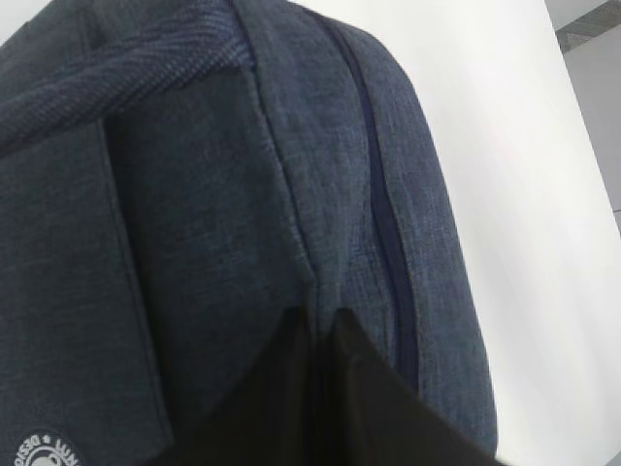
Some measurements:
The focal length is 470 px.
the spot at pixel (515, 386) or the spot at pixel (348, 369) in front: the spot at pixel (348, 369)
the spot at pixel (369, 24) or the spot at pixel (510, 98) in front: the spot at pixel (369, 24)
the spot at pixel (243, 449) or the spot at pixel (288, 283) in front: the spot at pixel (243, 449)
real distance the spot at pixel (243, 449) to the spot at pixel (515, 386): 0.417 meters
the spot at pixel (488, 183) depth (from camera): 0.448 meters
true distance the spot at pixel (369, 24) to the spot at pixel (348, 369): 0.370 meters
